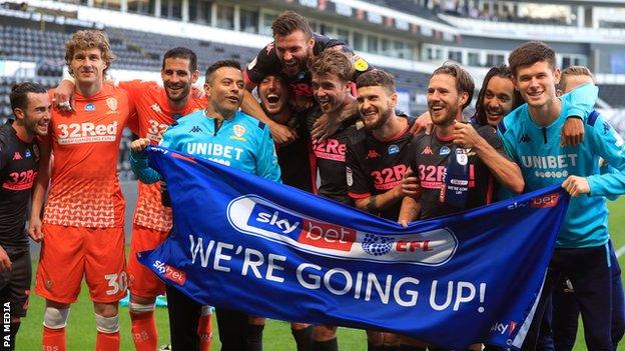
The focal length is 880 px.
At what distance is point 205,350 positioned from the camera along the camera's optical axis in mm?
5980

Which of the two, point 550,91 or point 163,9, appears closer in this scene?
point 550,91

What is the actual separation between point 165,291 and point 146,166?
884 millimetres

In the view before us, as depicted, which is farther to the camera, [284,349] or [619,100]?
[619,100]

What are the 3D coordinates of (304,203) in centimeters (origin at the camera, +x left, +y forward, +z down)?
(4, 490, 16)

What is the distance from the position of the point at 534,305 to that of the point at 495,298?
0.67 ft

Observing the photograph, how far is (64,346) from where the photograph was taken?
18.7 feet

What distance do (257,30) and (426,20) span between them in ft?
62.0

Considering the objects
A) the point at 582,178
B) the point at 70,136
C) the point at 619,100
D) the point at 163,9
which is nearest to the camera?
the point at 582,178

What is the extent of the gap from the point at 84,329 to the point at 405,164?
3763 mm

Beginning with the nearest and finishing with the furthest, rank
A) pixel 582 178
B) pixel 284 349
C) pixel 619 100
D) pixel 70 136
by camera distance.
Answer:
1. pixel 582 178
2. pixel 70 136
3. pixel 284 349
4. pixel 619 100

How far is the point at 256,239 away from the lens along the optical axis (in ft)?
16.1

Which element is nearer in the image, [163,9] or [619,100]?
[163,9]

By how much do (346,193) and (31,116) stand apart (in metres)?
2.06

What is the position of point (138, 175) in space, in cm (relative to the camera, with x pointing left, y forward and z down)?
(107, 541, 0)

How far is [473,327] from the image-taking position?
467cm

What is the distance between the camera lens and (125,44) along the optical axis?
101 feet

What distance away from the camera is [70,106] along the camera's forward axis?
5699 mm

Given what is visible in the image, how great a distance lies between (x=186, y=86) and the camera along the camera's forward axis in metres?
5.74

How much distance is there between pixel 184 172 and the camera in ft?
16.4

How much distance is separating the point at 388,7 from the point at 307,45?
53.4 meters

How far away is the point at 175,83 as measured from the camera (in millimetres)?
5688

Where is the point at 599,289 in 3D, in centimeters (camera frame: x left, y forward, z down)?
(-157, 479, 62)
